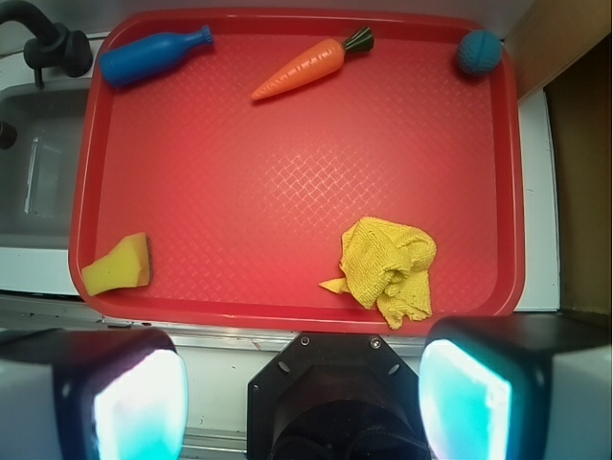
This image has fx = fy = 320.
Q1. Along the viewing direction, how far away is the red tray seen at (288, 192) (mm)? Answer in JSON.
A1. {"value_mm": 314}

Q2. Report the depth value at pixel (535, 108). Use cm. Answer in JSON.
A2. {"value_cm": 31.7}

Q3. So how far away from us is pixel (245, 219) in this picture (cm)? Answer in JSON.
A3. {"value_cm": 31.3}

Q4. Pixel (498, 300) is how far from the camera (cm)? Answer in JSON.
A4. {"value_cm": 28.9}

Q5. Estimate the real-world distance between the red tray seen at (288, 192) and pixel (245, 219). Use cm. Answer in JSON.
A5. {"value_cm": 5.1}

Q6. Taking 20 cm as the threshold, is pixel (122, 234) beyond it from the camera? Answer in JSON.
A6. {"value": true}

